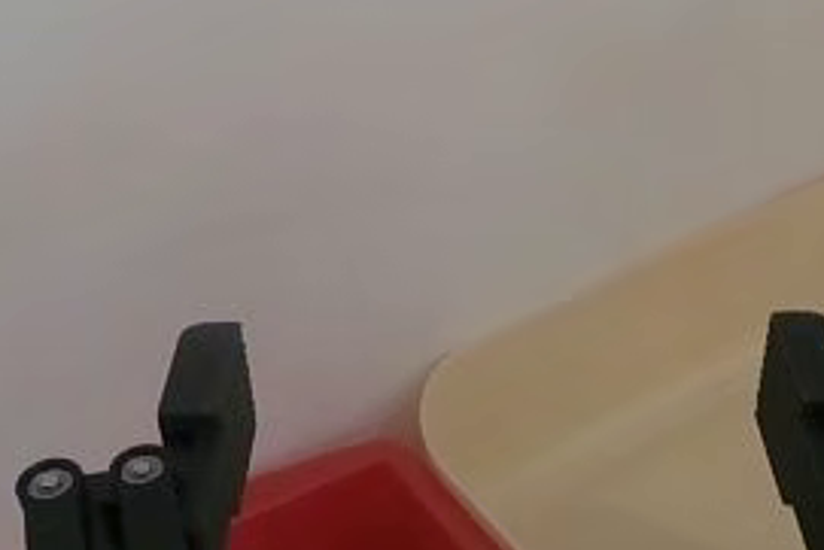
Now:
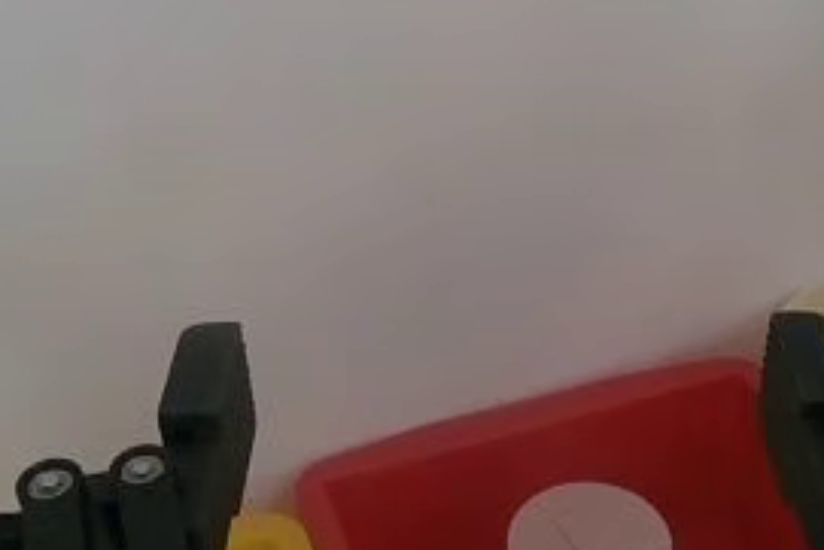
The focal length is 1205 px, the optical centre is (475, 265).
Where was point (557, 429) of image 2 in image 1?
hidden
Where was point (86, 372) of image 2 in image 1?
out of view
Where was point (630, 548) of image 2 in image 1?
out of view
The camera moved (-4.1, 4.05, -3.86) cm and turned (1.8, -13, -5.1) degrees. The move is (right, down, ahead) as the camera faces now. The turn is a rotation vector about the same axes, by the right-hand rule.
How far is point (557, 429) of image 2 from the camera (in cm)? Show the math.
In image 1: hidden, so can't triangulate
Estimated depth ≈ 43.7 cm
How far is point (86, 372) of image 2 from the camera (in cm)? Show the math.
In image 1: out of view, so can't triangulate
Estimated depth ≈ 37.4 cm
